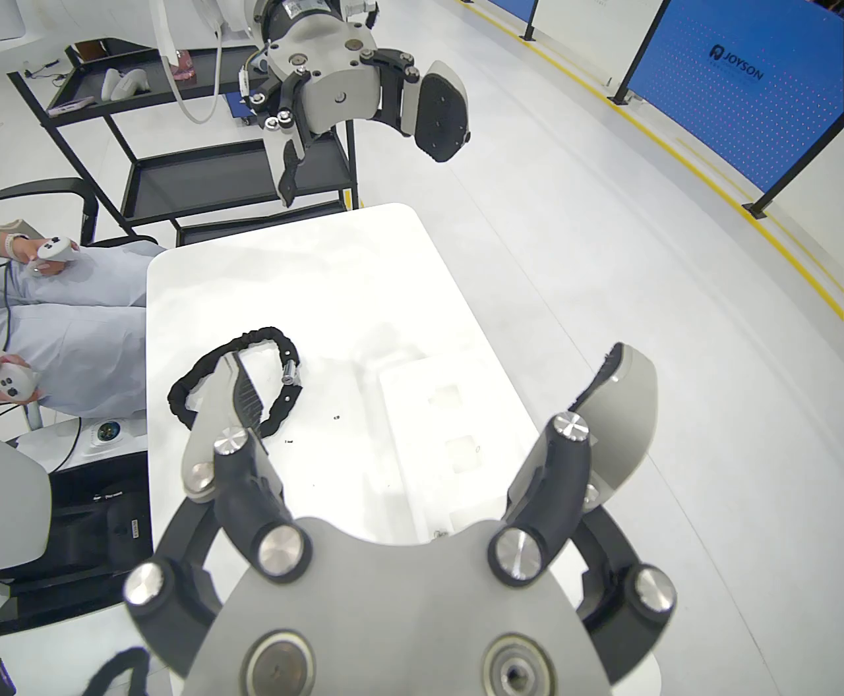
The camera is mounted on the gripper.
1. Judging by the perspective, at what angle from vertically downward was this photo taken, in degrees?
26 deg.
